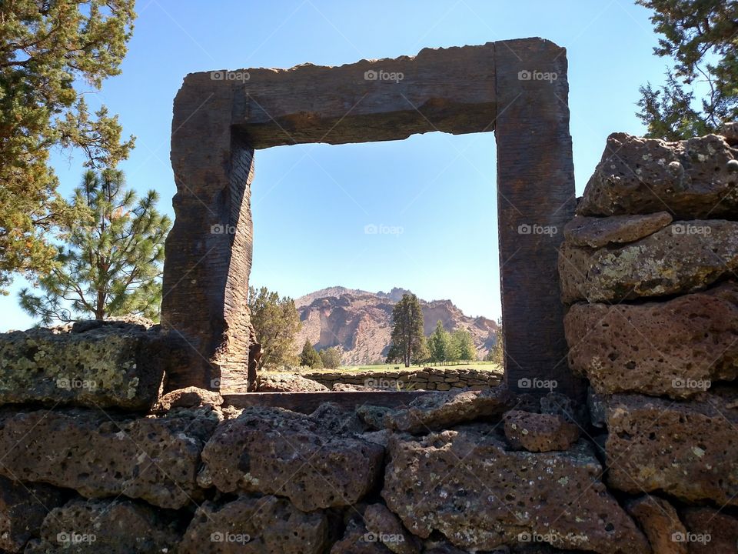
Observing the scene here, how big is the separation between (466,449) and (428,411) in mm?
388

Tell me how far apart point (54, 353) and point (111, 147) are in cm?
1091

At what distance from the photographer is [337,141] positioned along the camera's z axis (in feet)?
17.0

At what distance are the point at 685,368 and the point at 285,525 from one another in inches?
104

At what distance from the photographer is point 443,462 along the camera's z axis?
11.1 feet

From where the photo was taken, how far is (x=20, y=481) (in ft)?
12.7

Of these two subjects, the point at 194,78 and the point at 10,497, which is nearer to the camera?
the point at 10,497

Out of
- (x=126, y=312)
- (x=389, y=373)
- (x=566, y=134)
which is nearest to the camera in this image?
(x=566, y=134)

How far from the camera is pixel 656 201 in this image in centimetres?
349

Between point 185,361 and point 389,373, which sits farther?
point 389,373

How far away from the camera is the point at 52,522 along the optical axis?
3.73m

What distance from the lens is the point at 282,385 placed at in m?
6.04

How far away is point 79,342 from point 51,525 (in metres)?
1.28

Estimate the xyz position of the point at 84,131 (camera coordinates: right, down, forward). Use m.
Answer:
(-6.91, -3.53, 12.93)

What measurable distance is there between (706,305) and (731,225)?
514mm

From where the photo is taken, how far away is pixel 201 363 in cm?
448

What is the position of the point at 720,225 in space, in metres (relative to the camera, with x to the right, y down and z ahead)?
(2.15, -0.31, 3.25)

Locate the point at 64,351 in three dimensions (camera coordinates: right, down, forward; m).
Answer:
(-2.28, 0.56, 3.98)

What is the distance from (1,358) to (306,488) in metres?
2.57

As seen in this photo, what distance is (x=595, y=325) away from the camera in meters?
3.50

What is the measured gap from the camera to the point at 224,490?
11.6 feet

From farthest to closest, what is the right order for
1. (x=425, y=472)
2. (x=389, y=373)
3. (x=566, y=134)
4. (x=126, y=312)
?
(x=126, y=312) → (x=389, y=373) → (x=566, y=134) → (x=425, y=472)

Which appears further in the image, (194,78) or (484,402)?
(194,78)
